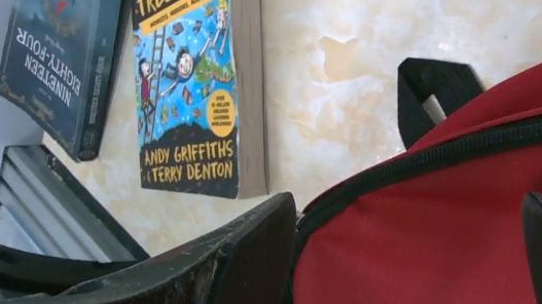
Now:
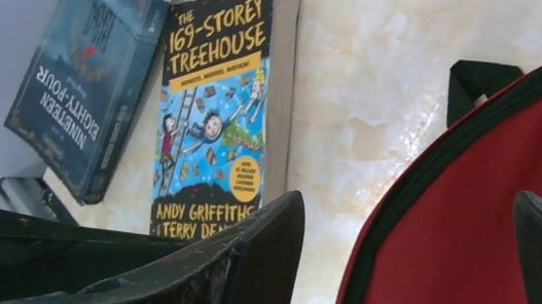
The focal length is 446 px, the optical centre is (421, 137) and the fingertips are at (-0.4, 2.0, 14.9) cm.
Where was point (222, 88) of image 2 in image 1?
[189, 23]
